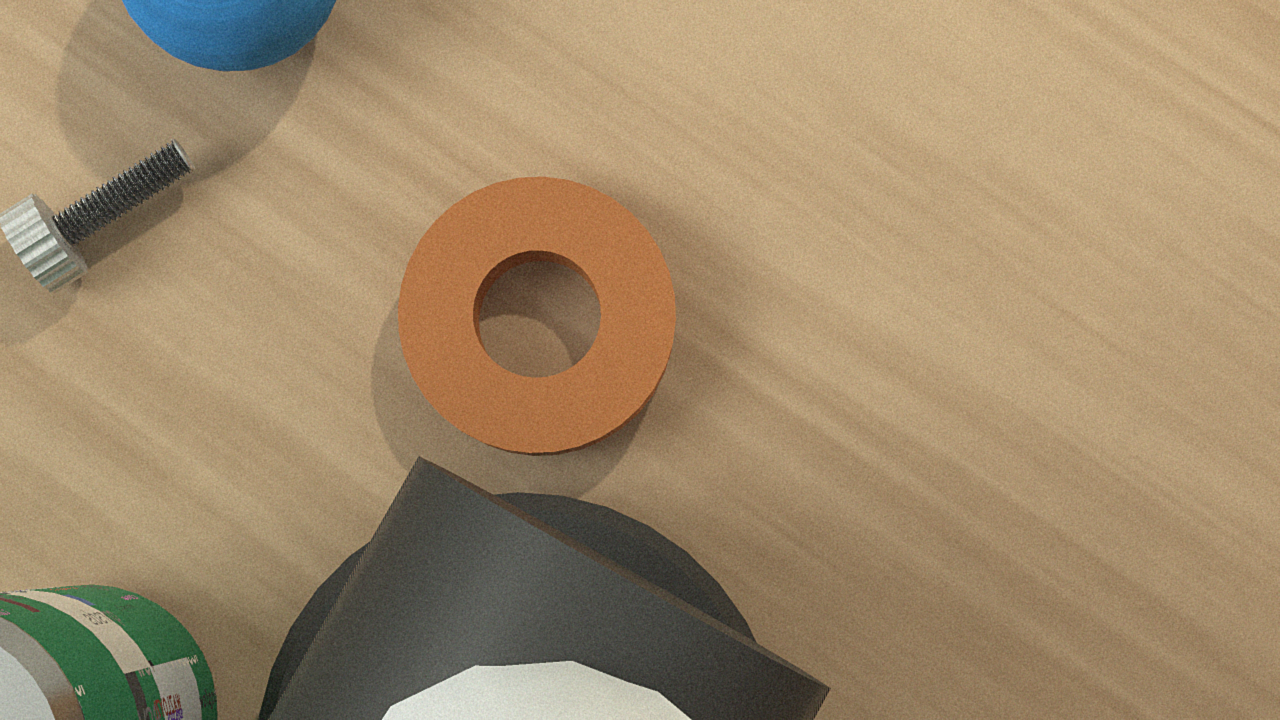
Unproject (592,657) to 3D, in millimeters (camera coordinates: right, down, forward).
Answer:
(-9, 53, 347)

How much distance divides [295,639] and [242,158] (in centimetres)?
12.9

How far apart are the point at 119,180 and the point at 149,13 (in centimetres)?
4.7

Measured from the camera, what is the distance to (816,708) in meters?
0.387

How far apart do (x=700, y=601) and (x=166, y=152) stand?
0.177m

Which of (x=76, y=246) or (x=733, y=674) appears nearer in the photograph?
(x=733, y=674)

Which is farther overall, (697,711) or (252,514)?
(252,514)

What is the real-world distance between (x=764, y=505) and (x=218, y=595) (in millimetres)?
142

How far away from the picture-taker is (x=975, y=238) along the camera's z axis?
0.504 m

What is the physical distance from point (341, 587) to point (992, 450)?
16.9 centimetres

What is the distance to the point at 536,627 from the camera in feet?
1.139

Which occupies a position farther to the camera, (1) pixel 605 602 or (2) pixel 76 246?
(2) pixel 76 246

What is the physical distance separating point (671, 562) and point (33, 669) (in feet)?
0.501

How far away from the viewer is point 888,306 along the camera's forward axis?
502 mm

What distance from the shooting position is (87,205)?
0.489 metres

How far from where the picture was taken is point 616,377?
1.580 feet

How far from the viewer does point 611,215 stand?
0.485 meters

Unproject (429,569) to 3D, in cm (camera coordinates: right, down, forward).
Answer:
(-3.9, 3.9, 35.9)

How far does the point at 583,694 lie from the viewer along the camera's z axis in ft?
1.054

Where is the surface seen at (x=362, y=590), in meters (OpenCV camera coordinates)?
(-0.053, 0.044, 0.372)

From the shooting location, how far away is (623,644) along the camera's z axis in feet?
1.138
